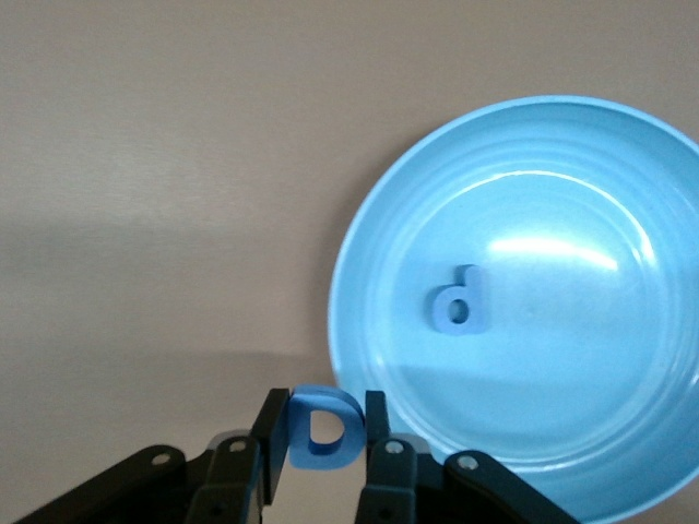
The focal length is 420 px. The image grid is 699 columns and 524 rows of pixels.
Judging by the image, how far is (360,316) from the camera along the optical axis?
202mm

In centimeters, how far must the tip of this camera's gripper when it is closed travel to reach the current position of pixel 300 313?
6.5

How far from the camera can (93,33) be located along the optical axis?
0.676 ft

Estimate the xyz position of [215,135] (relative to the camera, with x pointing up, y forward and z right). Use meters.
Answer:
(0.065, 0.209, -0.068)

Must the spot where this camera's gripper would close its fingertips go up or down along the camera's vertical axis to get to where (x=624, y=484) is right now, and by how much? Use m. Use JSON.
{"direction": "down", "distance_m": 0.042}

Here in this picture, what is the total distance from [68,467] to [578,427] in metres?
0.265

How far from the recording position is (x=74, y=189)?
211mm

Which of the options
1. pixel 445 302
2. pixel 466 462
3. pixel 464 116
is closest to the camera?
pixel 466 462

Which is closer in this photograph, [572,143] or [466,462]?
[466,462]

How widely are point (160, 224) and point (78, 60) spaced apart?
89 millimetres

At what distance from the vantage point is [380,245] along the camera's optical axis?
20.0cm

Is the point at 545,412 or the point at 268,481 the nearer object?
the point at 268,481

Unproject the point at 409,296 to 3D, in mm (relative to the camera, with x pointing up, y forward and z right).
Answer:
(-15, 208, 27)

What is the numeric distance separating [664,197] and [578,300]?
0.202ft

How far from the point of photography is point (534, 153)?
0.201 metres

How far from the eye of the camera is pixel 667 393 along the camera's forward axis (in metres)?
0.207

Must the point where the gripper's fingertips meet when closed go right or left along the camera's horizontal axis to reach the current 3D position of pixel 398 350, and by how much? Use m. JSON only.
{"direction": "right", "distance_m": 0.032}

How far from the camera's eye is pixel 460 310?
0.207m

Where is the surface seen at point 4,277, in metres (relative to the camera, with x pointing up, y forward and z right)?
(-0.006, 0.214, -0.178)

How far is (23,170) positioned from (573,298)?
0.929ft

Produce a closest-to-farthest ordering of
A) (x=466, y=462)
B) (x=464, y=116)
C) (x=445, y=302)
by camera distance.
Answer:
(x=466, y=462) → (x=464, y=116) → (x=445, y=302)

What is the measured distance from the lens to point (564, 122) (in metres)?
0.190

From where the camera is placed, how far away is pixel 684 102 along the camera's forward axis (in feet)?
0.679

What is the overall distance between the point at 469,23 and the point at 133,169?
0.592 feet

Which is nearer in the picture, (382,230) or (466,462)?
(466,462)

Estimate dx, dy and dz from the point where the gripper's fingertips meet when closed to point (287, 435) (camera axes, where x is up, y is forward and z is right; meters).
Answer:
(0.000, -0.008, -0.014)
